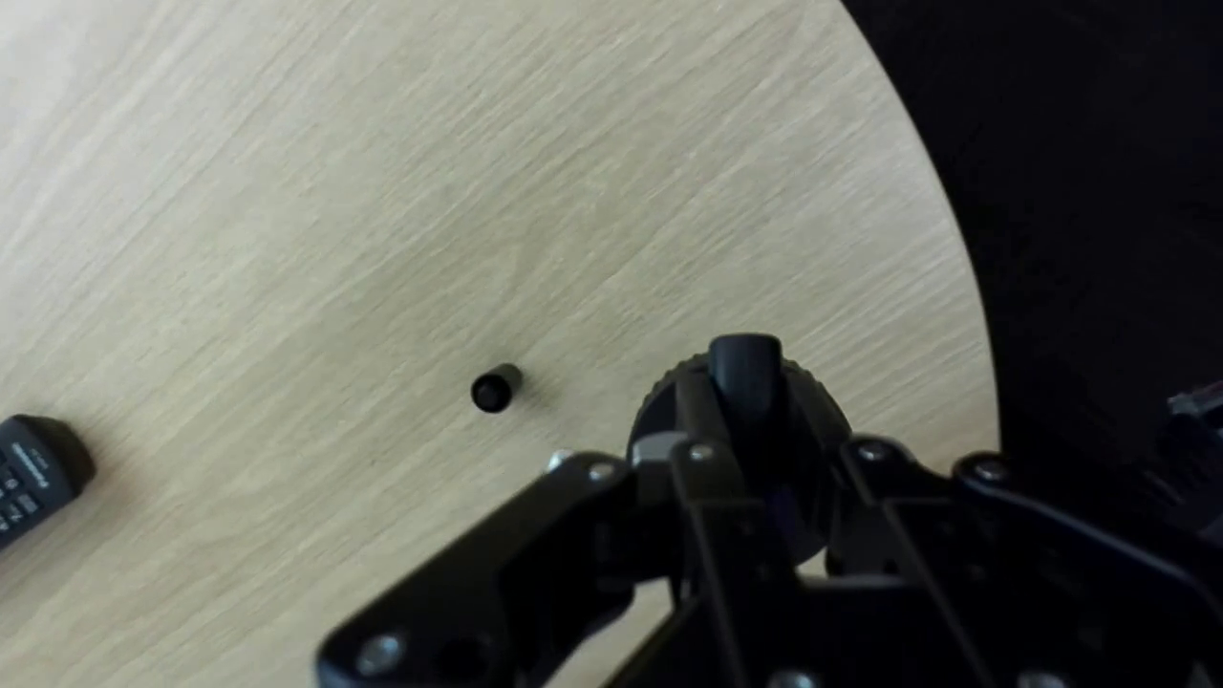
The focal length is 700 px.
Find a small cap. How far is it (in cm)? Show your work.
Position in the image: (494, 388)
Endpoints: (481, 410), (508, 364)
Apparent size = sqrt((508 - 481)**2 + (410 - 364)**2) = 53 px
True size ~ 2.5 cm
Depth = focal length * true size / apparent size = 700 * 2.5 / 53 = 33.0 cm
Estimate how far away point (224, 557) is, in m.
0.372
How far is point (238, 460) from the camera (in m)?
0.359
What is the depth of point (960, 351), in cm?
30.1
